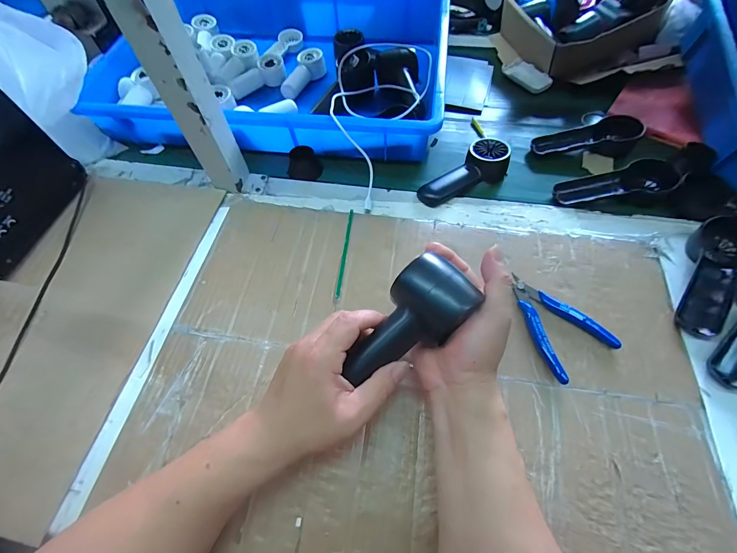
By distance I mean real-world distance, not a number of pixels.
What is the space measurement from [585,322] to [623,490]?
152 millimetres

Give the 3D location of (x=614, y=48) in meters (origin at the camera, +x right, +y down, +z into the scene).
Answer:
(0.444, -0.413, 0.597)

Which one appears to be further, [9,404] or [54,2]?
[54,2]

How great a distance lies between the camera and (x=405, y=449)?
0.308 m

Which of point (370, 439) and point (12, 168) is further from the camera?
point (12, 168)

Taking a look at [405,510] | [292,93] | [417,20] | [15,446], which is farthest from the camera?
[417,20]

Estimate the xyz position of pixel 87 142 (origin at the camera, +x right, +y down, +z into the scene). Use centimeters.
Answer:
(-43.9, -21.0, 51.5)

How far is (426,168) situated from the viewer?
514 millimetres

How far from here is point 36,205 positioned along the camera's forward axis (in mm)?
435

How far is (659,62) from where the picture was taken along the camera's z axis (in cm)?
54.4

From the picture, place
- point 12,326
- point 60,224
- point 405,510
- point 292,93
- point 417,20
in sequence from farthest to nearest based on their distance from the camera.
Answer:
1. point 417,20
2. point 292,93
3. point 60,224
4. point 12,326
5. point 405,510

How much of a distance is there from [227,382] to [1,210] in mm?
358

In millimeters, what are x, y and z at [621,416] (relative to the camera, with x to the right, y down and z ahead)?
(243, 135, 317)

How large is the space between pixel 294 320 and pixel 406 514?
0.216 m

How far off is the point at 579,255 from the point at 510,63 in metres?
0.430

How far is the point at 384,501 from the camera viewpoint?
0.289 meters

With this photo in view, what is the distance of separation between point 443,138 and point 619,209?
270 mm

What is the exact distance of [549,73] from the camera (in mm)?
585

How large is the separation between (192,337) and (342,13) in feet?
2.178

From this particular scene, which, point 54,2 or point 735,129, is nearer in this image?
point 735,129

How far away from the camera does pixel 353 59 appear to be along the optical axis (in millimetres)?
530

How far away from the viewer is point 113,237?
43.8 cm

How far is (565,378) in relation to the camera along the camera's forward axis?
0.324 metres
